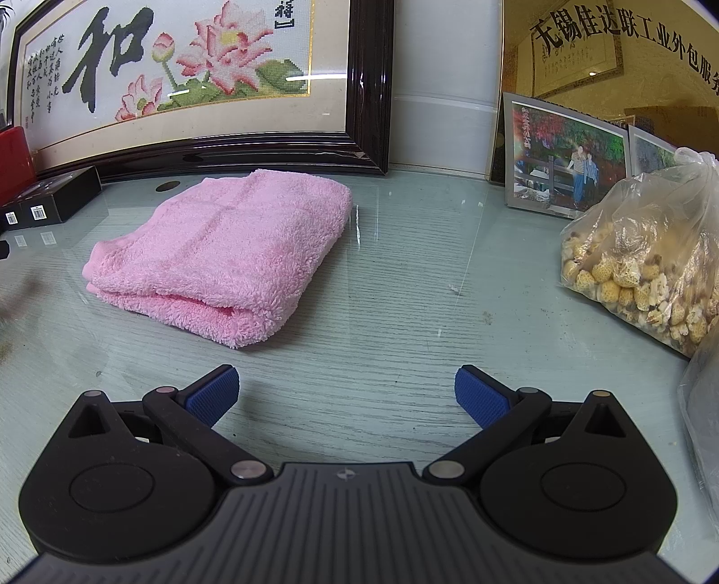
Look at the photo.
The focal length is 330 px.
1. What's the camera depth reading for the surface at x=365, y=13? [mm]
Maybe 275mm.
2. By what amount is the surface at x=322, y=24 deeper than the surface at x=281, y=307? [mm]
Approximately 129mm.
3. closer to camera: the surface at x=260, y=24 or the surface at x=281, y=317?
The nearer one is the surface at x=281, y=317.
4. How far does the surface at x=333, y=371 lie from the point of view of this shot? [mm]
Looks like 168mm.
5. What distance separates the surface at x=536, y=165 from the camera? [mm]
312mm from the camera.
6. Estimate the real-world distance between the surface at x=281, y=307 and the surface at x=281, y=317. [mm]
~5mm
